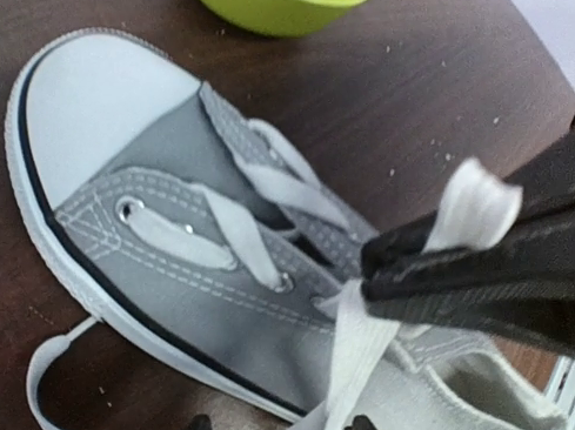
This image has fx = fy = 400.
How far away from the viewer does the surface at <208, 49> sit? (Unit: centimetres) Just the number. 19.4
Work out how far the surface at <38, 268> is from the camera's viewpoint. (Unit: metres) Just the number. 0.124
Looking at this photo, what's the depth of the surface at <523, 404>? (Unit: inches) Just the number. 4.9
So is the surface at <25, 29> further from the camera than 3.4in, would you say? yes
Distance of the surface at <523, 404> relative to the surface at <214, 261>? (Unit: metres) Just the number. 0.131
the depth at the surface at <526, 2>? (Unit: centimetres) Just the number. 52.5
